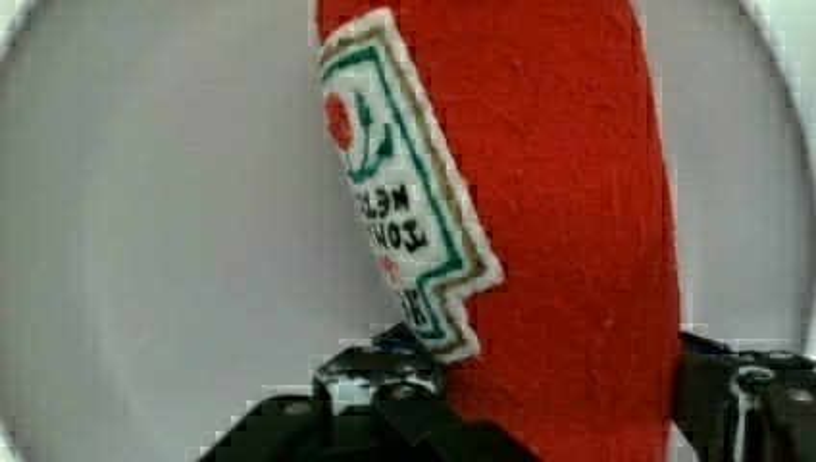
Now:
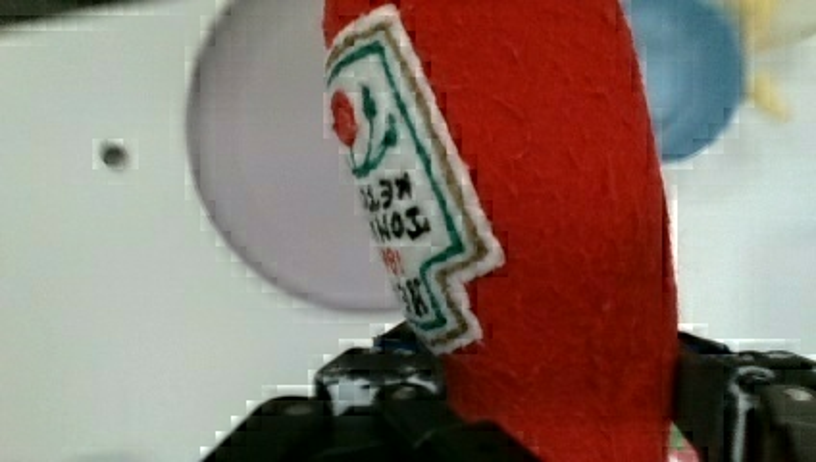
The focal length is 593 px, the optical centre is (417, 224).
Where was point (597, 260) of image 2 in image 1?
moved
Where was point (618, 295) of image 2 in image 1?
moved
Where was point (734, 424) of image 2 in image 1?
on the gripper
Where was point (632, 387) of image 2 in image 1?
moved
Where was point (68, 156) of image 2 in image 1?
out of view
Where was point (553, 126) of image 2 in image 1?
moved
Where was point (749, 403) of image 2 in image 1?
on the gripper
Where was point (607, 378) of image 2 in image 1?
moved
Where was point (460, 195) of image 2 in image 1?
moved
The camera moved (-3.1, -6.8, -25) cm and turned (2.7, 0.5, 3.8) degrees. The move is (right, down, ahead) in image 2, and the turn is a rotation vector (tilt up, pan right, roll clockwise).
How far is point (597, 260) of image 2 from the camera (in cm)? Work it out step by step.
Match in image 1: it moved, so can't triangulate
Estimated depth ≈ 12.7 cm
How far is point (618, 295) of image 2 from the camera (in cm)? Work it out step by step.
Match in image 1: it moved, so can't triangulate
Estimated depth ≈ 13.1 cm
